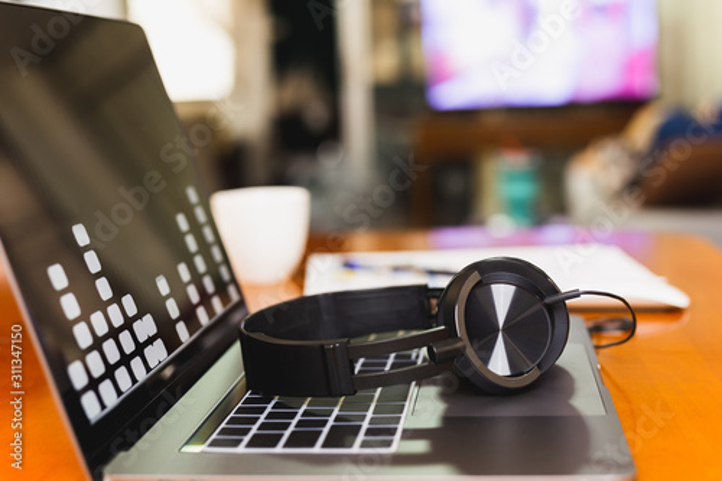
Give me the depth of the headphone ear cup seen at (504, 322). In inches, please.
=> About 22.8in.
Give me the depth of the spot at pixel (130, 374). In inches, please.
=> About 21.3in.
Give me the depth of the pen seen at (399, 267). In inches, please.
=> About 35.1in.
Give me the depth of the black headphones. In inches, please.
=> About 22.3in.
